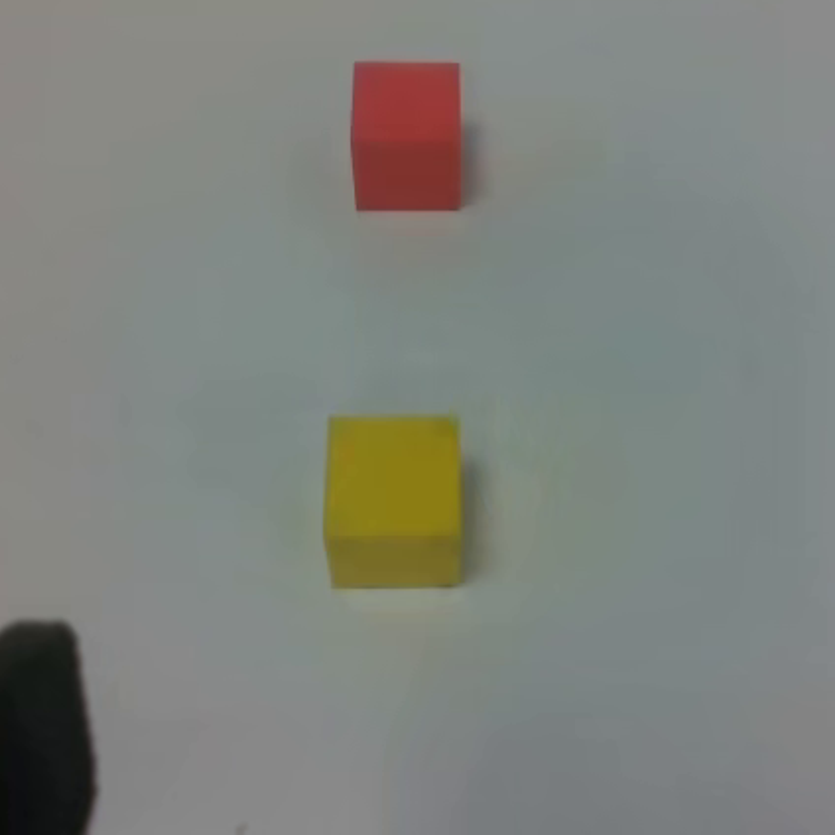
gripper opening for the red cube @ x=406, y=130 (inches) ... 1.6
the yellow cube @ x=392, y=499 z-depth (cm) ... 35.0
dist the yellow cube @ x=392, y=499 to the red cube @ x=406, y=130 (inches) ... 5.8
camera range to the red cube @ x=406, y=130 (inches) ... 17.0
